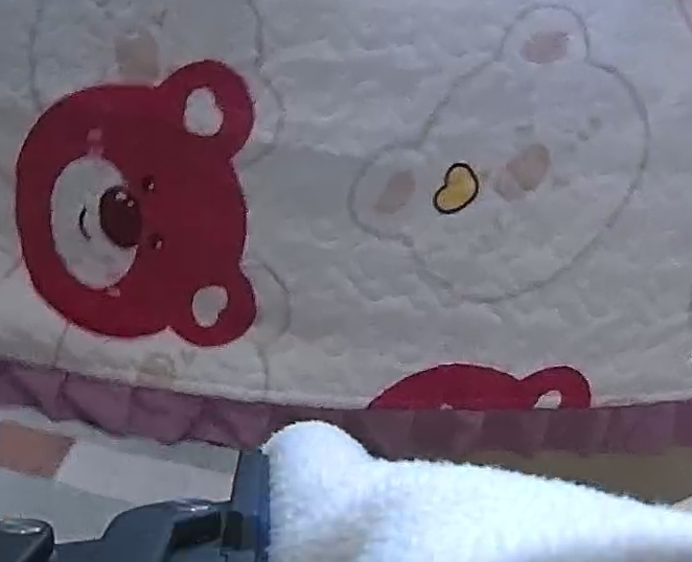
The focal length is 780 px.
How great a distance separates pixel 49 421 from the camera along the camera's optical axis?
0.612 m

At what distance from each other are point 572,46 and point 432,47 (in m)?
0.114

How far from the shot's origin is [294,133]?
597 millimetres

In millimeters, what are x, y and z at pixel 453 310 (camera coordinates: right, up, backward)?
(88, -24, -637)

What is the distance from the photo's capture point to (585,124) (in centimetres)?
59.7

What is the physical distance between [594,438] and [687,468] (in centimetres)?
10.9

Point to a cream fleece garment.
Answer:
(460, 531)

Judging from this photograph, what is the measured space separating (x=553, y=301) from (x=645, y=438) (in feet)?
0.522

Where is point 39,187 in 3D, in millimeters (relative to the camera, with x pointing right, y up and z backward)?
(-254, 79, -610)

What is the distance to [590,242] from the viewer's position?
62.1 cm

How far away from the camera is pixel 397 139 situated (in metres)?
0.599

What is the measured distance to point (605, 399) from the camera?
650mm

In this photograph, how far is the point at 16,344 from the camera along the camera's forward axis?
2.009 ft

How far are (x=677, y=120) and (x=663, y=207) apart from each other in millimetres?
73

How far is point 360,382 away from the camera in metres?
0.650
